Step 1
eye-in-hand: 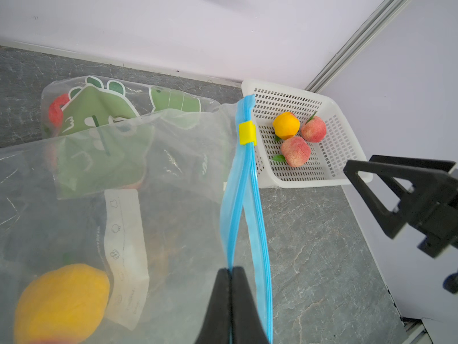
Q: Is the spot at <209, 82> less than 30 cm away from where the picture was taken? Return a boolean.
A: False
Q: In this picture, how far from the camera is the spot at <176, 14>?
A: Roughly 43.4 cm from the viewpoint.
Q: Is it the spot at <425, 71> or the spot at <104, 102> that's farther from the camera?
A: It's the spot at <425, 71>.
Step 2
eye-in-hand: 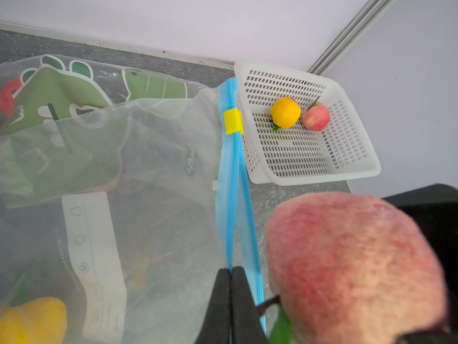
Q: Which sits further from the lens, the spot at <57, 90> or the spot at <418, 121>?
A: The spot at <418, 121> is the farther one.
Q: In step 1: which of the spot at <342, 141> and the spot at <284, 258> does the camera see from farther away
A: The spot at <342, 141> is more distant.
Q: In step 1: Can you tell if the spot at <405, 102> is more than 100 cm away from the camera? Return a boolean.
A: False
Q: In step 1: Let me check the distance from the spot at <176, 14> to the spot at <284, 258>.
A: That's roughly 56.6 cm.
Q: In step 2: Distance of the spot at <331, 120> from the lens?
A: 54.5 cm from the camera.
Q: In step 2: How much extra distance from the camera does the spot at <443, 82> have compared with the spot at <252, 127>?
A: 9.3 cm, approximately.
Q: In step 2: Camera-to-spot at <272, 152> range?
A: Looks like 47.9 cm.
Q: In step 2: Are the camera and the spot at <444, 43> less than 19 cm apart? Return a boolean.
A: False
